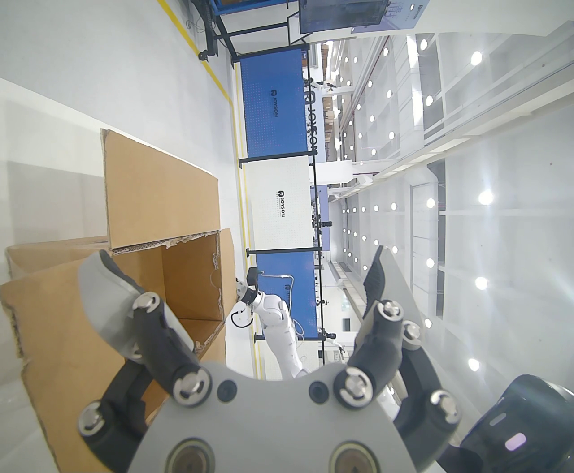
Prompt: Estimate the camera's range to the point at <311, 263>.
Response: 10.6 feet.

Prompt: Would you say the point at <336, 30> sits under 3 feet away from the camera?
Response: Nope

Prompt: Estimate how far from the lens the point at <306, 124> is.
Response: Approximately 9.7 feet.

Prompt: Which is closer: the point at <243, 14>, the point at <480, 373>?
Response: It's the point at <243, 14>.

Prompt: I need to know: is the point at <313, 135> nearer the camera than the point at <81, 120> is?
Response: Nope

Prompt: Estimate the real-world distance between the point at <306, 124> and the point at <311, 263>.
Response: approx 6.5 feet

